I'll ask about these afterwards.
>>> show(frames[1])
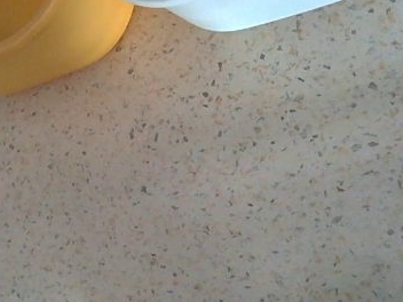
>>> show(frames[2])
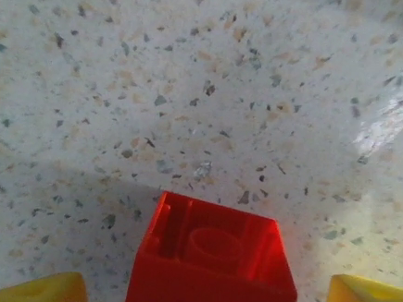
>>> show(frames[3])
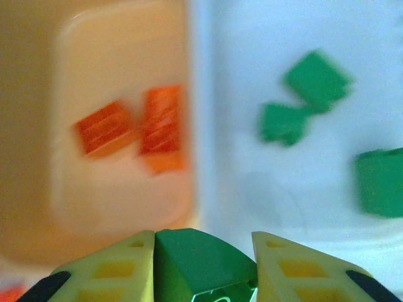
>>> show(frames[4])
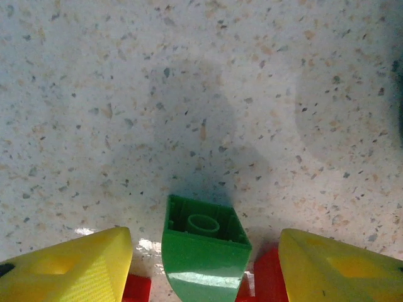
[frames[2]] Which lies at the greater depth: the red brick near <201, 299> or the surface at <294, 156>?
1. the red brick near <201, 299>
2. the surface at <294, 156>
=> 2. the surface at <294, 156>
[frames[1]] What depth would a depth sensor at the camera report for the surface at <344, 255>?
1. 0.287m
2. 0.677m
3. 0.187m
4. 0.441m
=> 3. 0.187m
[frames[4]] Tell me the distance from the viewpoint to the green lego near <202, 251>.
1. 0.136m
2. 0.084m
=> 2. 0.084m
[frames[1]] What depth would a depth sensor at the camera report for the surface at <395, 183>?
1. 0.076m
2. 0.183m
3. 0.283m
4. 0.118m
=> 2. 0.183m
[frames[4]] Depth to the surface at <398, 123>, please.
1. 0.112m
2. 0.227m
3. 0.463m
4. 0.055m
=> 1. 0.112m
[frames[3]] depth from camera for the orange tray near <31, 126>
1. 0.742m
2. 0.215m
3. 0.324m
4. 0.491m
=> 2. 0.215m
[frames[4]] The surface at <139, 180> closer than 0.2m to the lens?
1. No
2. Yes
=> 2. Yes
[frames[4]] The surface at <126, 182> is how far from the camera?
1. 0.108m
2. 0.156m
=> 1. 0.108m
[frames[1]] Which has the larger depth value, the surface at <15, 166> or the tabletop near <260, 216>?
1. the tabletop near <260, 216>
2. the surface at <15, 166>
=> 2. the surface at <15, 166>
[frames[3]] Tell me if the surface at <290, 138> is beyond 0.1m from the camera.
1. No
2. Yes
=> 2. Yes
